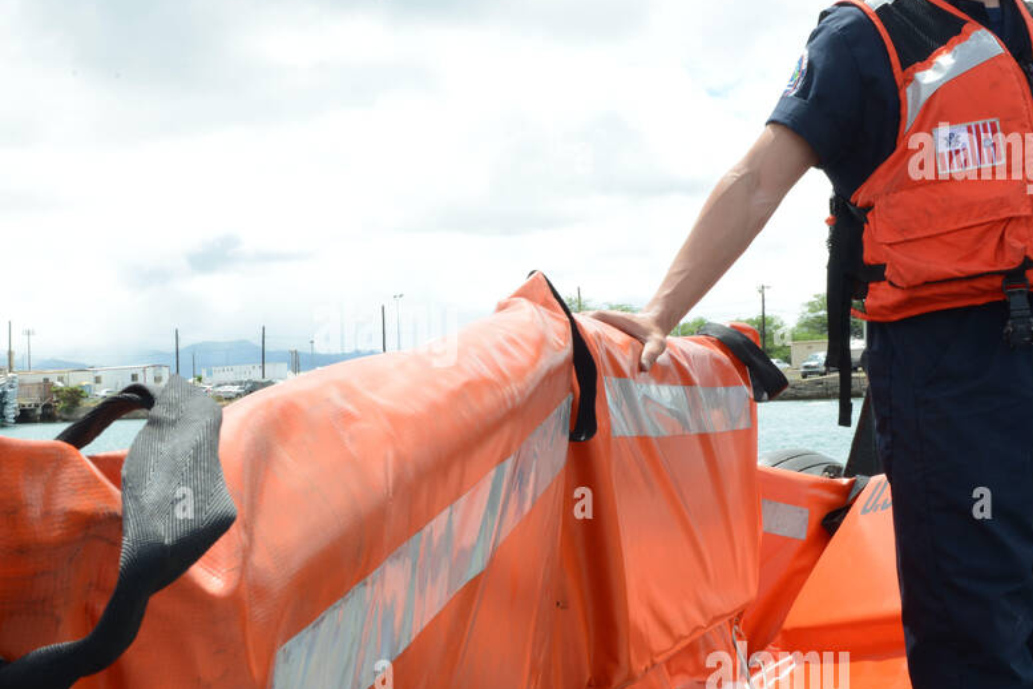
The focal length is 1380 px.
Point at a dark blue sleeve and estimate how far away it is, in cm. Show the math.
Position in the image: (842, 97)
Endpoints: (839, 5), (847, 192)
Apparent size = sqrt((847 - 839)**2 + (192 - 5)**2) = 187 px
Physical size ~ 31.6 cm
Distance from the camera = focal length * physical size / apparent size = 1380 * 31.6 / 187 = 233.2 cm
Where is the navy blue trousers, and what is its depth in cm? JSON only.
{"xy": [1007, 581], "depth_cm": 218.8}
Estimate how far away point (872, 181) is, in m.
2.36
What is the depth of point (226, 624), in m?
1.09
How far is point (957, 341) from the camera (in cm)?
224.6
